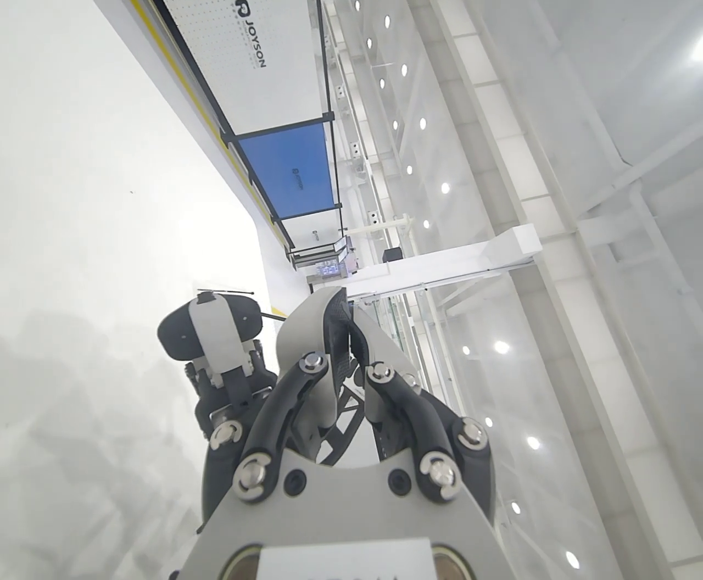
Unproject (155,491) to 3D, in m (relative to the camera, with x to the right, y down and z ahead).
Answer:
(-0.172, 0.164, 0.216)

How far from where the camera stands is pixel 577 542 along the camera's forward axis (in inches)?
114.28

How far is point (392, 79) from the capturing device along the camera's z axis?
4.566 metres

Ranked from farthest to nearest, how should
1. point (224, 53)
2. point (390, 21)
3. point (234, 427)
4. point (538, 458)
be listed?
point (390, 21) → point (538, 458) → point (224, 53) → point (234, 427)

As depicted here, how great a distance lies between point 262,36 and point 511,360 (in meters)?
4.443

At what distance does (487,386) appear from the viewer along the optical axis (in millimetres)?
4223

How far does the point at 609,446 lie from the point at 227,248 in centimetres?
384.8

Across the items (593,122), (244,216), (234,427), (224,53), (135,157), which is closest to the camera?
(234,427)

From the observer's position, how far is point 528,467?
359.9 cm

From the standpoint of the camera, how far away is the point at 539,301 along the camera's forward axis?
3318mm

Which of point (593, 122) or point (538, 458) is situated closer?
point (593, 122)

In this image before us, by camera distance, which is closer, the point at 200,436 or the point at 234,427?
the point at 234,427

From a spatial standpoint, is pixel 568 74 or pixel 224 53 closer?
pixel 224 53

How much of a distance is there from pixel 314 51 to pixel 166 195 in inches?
85.52

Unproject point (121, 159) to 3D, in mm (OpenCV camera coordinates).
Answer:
(-246, -161, 265)

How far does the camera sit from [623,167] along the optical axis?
7.470 feet

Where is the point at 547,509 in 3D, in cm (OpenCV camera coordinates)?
(277.4, 281.6, 334.6)

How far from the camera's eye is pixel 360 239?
4.926m

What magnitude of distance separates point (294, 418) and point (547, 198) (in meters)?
4.175

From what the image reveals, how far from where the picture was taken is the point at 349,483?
6.0cm

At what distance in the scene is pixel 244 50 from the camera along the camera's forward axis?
5.477 ft

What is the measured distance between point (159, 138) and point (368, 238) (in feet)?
15.817

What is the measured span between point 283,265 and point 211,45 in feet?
7.047
